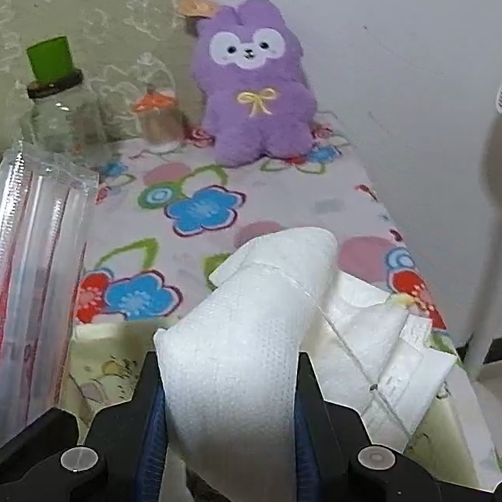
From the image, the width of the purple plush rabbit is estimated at 0.123 m.
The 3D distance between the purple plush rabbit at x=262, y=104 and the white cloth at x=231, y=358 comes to 0.465 m.
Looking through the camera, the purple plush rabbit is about 0.531 m away.
